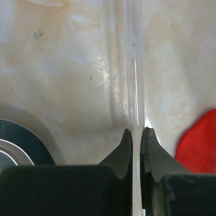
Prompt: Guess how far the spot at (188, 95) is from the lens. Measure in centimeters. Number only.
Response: 17.6

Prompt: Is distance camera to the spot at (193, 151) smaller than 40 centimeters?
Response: Yes

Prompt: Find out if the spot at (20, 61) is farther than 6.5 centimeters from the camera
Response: Yes

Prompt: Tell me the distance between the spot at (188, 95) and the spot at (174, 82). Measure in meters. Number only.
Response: 0.021

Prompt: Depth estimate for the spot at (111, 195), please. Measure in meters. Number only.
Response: 0.045

